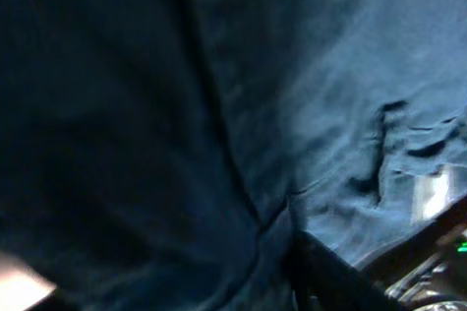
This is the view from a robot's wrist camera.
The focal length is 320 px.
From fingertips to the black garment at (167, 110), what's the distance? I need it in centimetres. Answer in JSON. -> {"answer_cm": 5.0}
